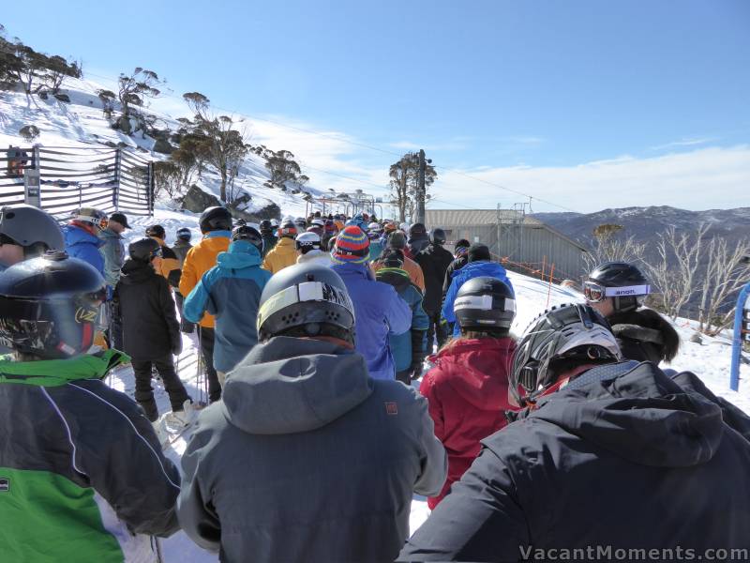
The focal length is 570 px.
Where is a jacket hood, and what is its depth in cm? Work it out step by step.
Pixel: (637, 416)
Endpoints: (547, 397), (721, 434)
Span in the image = sqrt((721 - 547)^2 + (434 - 397)^2) = 178 px
Actual span ≈ 42.8 cm
Depth = focal length * actual span / span in the image = 570 * 42.8 / 178 = 137.1 cm
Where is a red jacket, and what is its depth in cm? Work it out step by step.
Pixel: (468, 398)
Endpoints: (434, 507), (483, 338)
Span in the image = sqrt((483 - 434)^2 + (507 - 338)^2) = 176 px
Actual span ≈ 74.4 cm
Depth = focal length * actual span / span in the image = 570 * 74.4 / 176 = 241.0 cm
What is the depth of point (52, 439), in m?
1.712
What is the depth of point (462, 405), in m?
2.417
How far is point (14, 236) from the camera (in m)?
3.084
